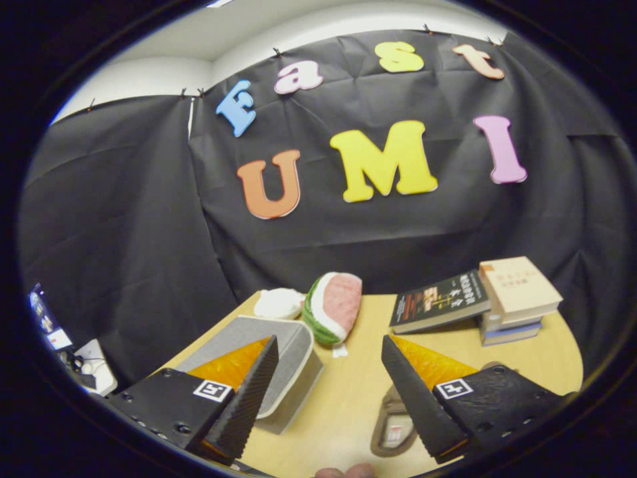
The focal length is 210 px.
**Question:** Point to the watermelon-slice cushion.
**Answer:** (334, 316)

